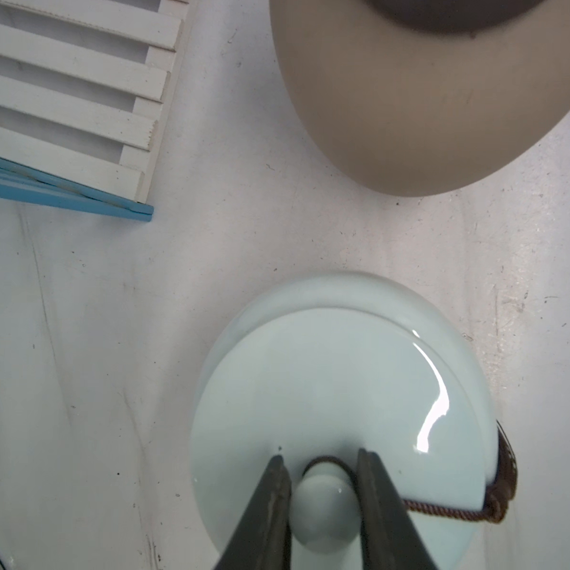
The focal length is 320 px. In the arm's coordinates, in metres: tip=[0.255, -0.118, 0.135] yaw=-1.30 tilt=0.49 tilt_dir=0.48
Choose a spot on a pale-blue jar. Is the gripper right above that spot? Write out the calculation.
Pale-blue jar: pixel (339, 385)
Going straight down, the gripper lands at: (317, 466)
Error right in the image ≈ 0.008 m
Error up in the image ≈ 0.024 m
Image right, in the arm's axes = (cos(yaw), sin(yaw)) = (cos(-1.30), sin(-1.30)) = (0.267, -0.964)
Image up, in the arm's axes = (-sin(yaw), cos(yaw)) = (0.964, 0.267)
Move = error right × image right + error up × image up = 0.008 × (0.267, -0.964) + 0.024 × (0.964, 0.267) = (0.025, -0.001) m
New position = tip + move = (0.255, -0.118) + (0.025, -0.001) = (0.280, -0.119) m
Distance to move = √(0.025² + (-0.001)²) = 0.025 m
Lined up (within 0.02 m)? 0.025 ≥ 0.02, so no
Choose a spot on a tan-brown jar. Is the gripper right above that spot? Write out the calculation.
Tan-brown jar: pixel (438, 111)
Going straight down, the gripper lands at: (317, 466)
Error right in the image ≈ 0.038 m
Error up in the image ≈ 0.098 m
Image right, in the arm's axes = (cos(yaw), sin(yaw)) = (cos(-1.30), sin(-1.30)) = (0.267, -0.964)
Image up, in the arm's axes = (-sin(yaw), cos(yaw)) = (0.964, 0.267)
Move = error right × image right + error up × image up = 0.038 × (0.267, -0.964) + 0.098 × (0.964, 0.267) = (0.105, -0.010) m
New position = tip + move = (0.255, -0.118) + (0.105, -0.010) = (0.360, -0.128) m
Distance to move = √(0.105² + (-0.010)²) = 0.105 m
Lined up (within 0.02 m)? 0.105 ≥ 0.02, so no
